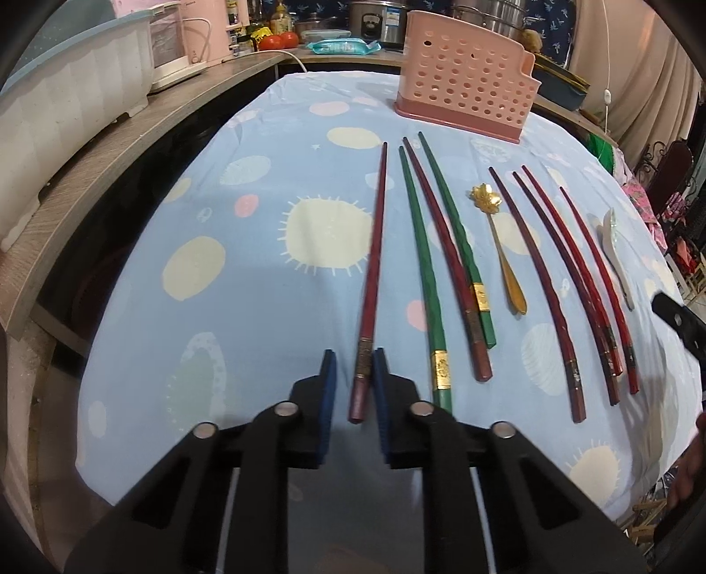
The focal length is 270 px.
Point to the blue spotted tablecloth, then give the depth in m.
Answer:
(221, 221), 0.175 m

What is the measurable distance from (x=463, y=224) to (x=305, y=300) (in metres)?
0.126

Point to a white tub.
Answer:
[58, 111]

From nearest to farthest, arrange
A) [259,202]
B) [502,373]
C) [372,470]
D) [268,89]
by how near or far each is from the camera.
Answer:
[372,470]
[502,373]
[259,202]
[268,89]

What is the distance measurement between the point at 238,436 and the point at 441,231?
0.549ft

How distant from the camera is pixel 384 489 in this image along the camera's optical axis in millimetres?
94

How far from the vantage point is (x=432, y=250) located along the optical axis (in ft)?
0.556

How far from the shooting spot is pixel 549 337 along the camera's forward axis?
0.137m

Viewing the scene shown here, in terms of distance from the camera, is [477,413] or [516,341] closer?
[477,413]

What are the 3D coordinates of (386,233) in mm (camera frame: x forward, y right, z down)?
(174, 21, -35)

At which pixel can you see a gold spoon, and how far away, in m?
[499, 239], 0.180 m

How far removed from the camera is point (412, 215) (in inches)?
7.30

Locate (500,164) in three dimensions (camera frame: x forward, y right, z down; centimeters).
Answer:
(24.5, 16.0, -13.3)

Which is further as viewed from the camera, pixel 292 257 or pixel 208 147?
pixel 208 147

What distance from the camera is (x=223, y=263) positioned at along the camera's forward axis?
156 millimetres

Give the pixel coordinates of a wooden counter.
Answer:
(110,146)

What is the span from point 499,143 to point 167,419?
0.418 m

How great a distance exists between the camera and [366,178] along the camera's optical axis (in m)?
0.207

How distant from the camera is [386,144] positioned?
0.240 meters

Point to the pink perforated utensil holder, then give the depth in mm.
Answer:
(463,75), 231 mm

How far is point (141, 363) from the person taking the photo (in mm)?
117

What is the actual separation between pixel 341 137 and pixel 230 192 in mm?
127
